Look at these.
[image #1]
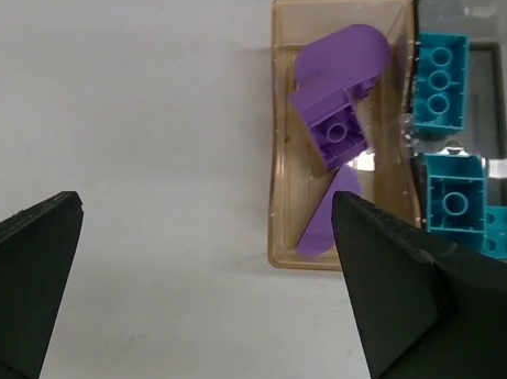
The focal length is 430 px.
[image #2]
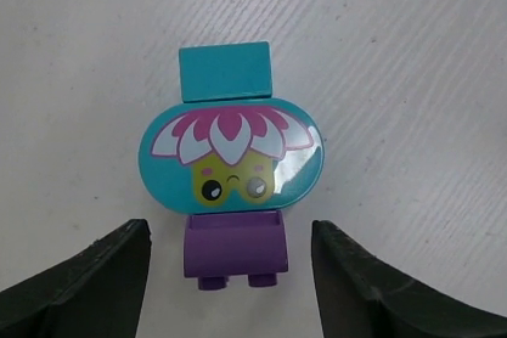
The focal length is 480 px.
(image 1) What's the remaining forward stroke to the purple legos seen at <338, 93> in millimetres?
113 mm
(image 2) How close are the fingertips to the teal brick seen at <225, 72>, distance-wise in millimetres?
55 mm
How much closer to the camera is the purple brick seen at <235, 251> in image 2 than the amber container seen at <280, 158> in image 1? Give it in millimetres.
161 mm
